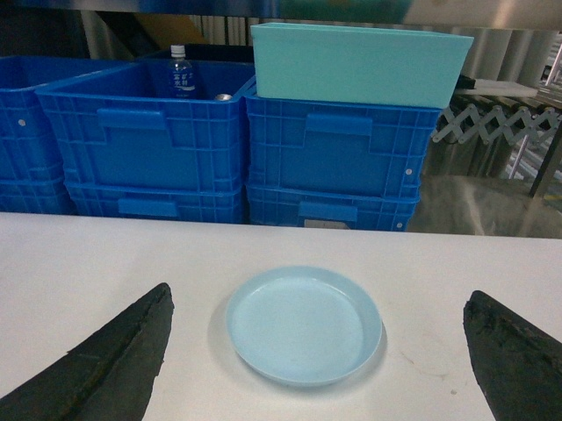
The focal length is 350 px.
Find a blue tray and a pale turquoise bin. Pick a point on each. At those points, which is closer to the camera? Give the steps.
Blue tray: pixel (304, 324), depth ≈ 42.8 cm
Pale turquoise bin: pixel (356, 61), depth ≈ 51.1 cm
Compare the depths: 42.8 < 51.1
Closer to the camera: blue tray
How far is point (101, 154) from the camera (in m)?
0.59
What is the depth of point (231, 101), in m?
0.54
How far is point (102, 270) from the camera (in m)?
0.51
